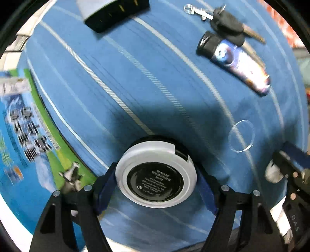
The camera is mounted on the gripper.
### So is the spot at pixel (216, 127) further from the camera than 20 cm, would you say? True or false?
false

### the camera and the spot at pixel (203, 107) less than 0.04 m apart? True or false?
false

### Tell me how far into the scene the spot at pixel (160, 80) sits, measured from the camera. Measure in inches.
about 3.3 in

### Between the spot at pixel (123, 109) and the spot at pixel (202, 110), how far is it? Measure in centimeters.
about 6.4 cm

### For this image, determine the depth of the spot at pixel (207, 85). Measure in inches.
about 3.2 in

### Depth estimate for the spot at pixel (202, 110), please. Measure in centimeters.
about 8.9 cm

